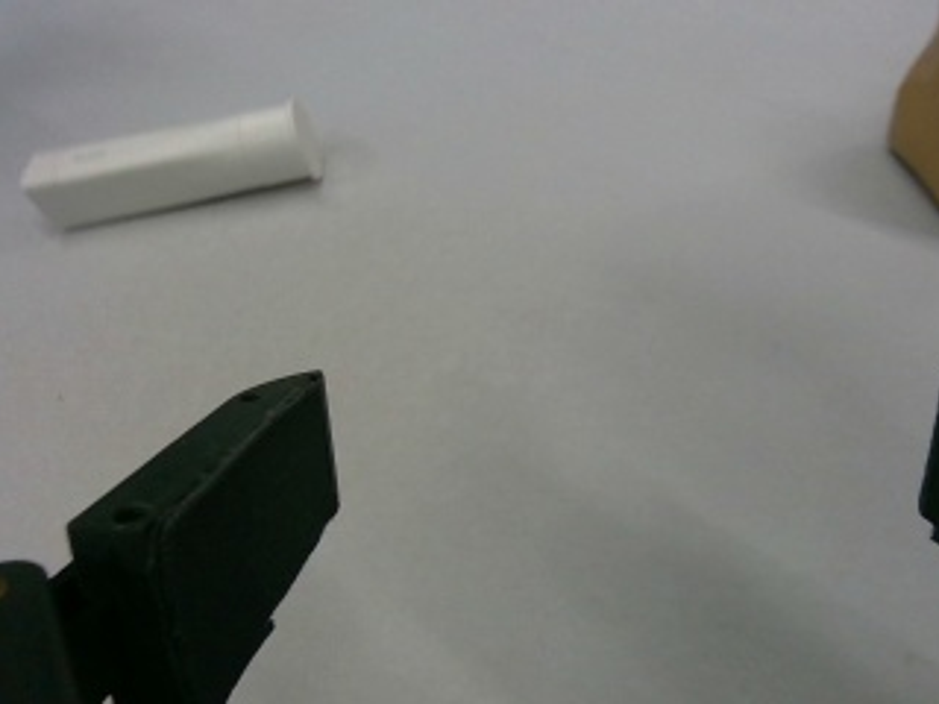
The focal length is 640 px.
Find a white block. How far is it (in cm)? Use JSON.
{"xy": [136, 174], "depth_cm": 20.5}
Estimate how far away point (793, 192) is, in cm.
20.6
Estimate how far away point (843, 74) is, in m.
0.25
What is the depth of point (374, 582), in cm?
13.5
